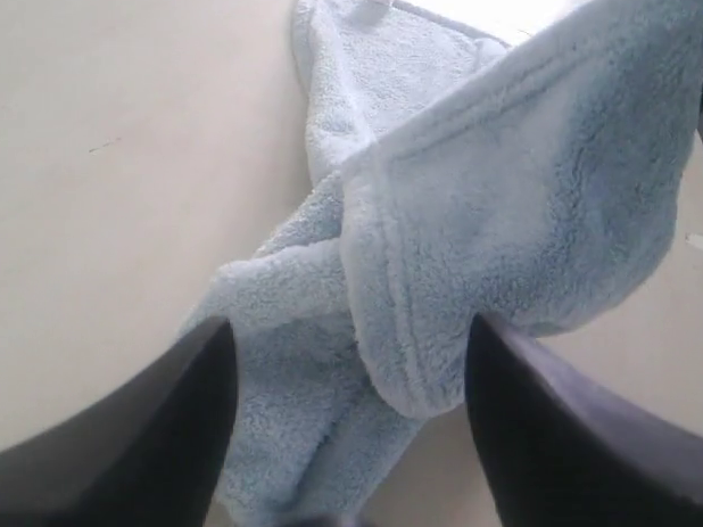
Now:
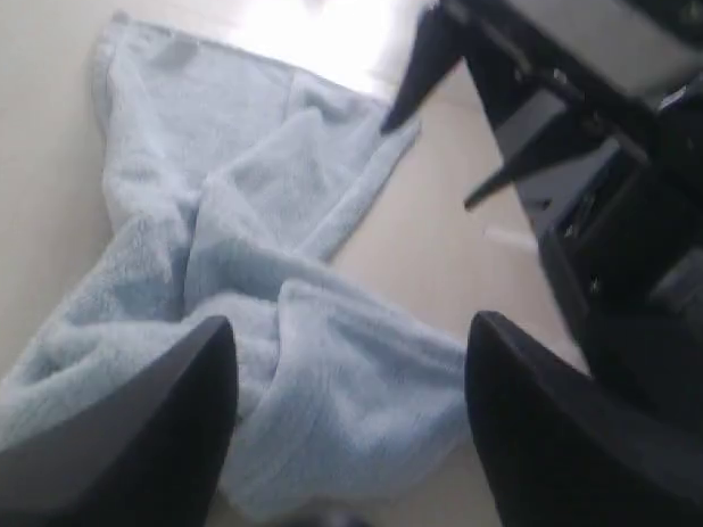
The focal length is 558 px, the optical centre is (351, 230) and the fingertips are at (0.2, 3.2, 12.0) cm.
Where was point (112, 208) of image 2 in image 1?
[312, 160]
